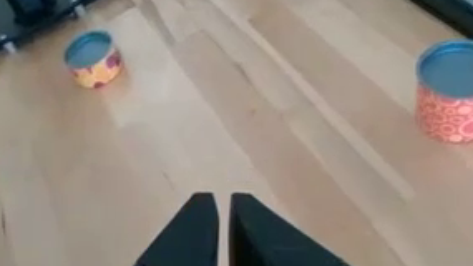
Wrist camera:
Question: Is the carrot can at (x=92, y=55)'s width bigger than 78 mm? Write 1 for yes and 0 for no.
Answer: 0

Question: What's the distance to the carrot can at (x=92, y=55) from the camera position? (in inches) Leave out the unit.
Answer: 24.3

